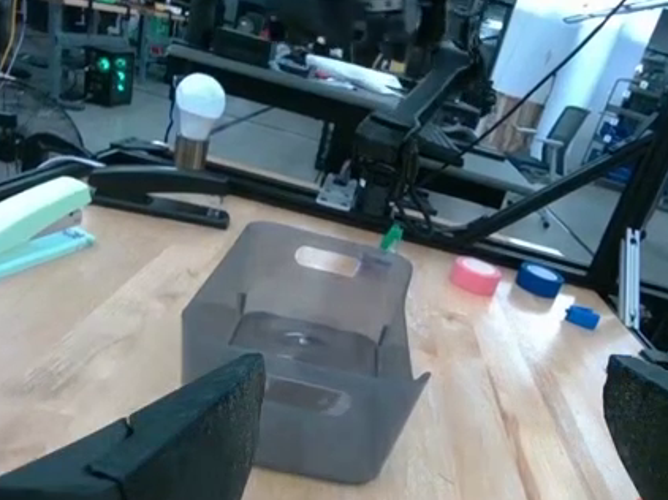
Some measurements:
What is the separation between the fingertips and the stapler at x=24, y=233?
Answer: 42.0 centimetres
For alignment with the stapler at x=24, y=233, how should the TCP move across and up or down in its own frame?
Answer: left by 29.6 centimetres and down by 4.7 centimetres
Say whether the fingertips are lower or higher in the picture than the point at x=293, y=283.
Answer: lower
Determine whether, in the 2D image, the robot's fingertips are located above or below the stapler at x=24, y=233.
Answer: below
